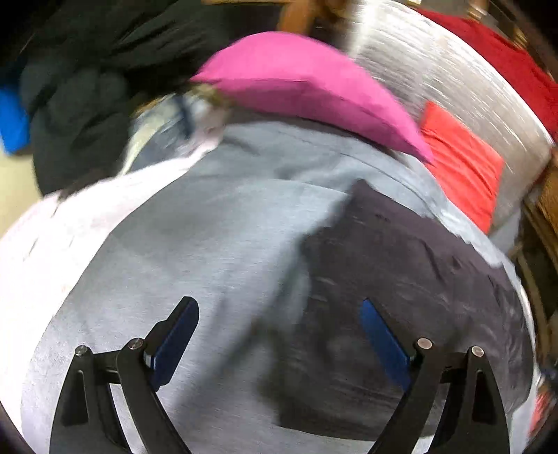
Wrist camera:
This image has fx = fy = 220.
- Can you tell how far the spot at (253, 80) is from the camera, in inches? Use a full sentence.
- The camera is separated from the spot at (253, 80) by 8.2 inches.
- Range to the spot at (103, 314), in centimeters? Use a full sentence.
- The spot at (103, 314) has a depth from the camera of 13.5 centimeters.
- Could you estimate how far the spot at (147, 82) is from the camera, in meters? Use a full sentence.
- The spot at (147, 82) appears at a camera distance of 0.227 meters.
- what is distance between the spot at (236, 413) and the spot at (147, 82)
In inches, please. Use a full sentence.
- The direct distance between the spot at (236, 413) and the spot at (147, 82) works out to 17.1 inches.
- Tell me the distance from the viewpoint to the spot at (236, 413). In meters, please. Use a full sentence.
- From the lens, the spot at (236, 413) is about 0.115 meters away.
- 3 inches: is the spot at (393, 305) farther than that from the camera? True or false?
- True
